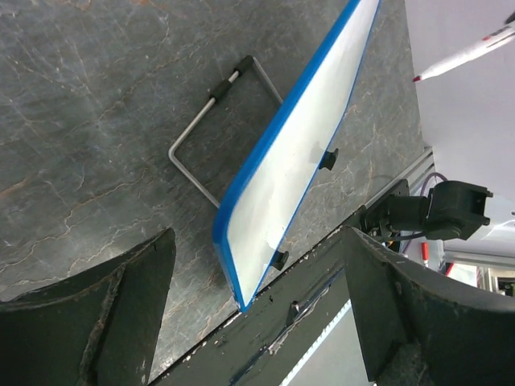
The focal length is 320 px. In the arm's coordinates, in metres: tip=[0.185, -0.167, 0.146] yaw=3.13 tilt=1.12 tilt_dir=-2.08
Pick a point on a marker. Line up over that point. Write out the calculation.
Marker: at (503, 35)
Going straight down, the gripper lands at: (239, 233)
Offset right in the picture ~ 0.134 m
Offset up in the picture ~ 0.117 m
Picture right, in the arm's axes = (cos(yaw), sin(yaw)) = (cos(3.13), sin(3.13)) = (-1.000, 0.012)
Picture up, in the arm's axes = (-sin(yaw), cos(yaw)) = (-0.012, -1.000)
Move = offset right * picture right + offset up * picture up = 0.134 * (-1.000, 0.012) + 0.117 * (-0.012, -1.000) = (-0.135, -0.115) m
Target = tip + move = (0.185, -0.167) + (-0.135, -0.115) = (0.050, -0.282) m
Distance to move = sqrt((-0.135)**2 + (-0.115)**2) = 0.177 m
Lined up already (within 0.02 m)? 0.177 >= 0.02, so no
